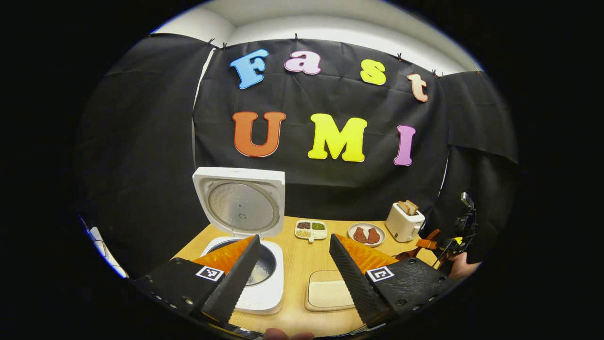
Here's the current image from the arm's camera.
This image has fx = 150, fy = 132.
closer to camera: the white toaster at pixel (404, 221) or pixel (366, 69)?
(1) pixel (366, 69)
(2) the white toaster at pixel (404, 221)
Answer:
(2)
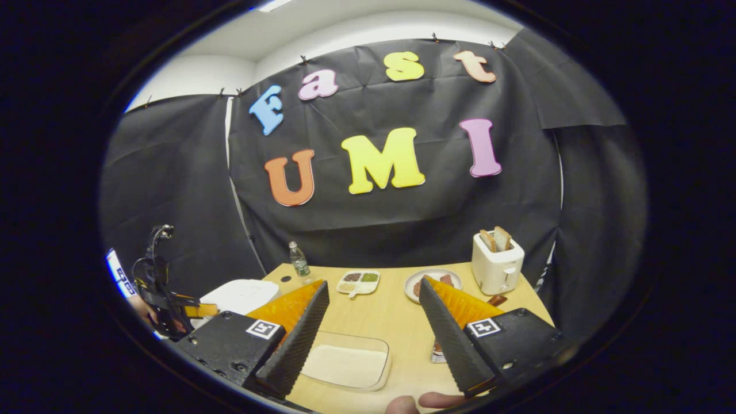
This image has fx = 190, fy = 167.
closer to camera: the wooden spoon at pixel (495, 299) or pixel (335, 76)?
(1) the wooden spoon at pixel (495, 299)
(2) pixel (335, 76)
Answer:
(1)
